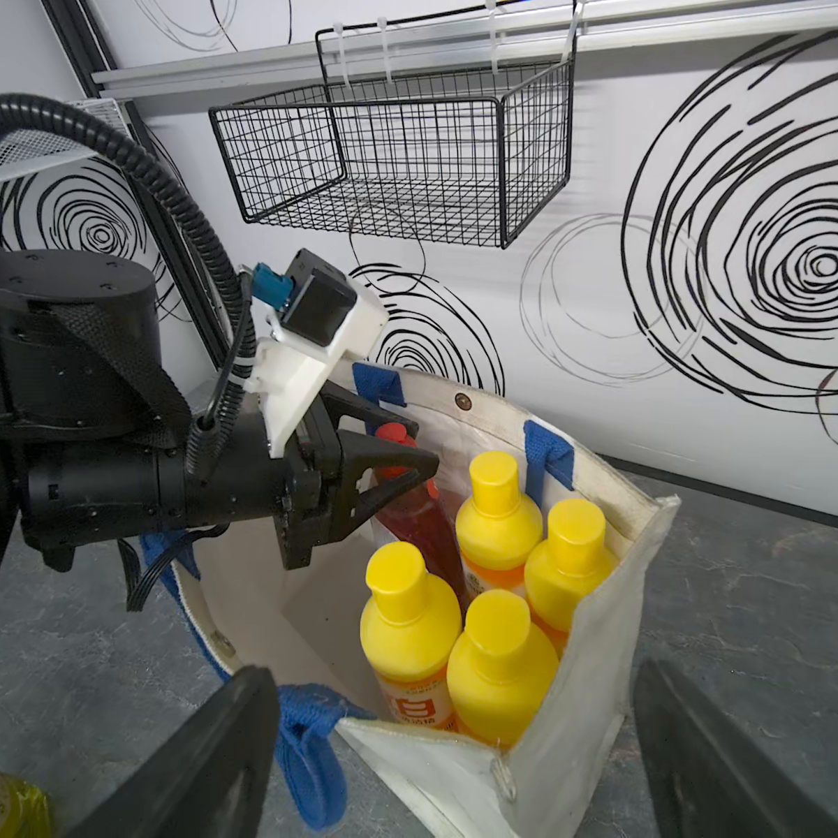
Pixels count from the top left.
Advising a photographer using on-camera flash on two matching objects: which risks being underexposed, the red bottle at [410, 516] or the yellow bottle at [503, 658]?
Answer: The red bottle
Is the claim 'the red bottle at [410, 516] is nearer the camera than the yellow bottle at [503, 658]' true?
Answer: No
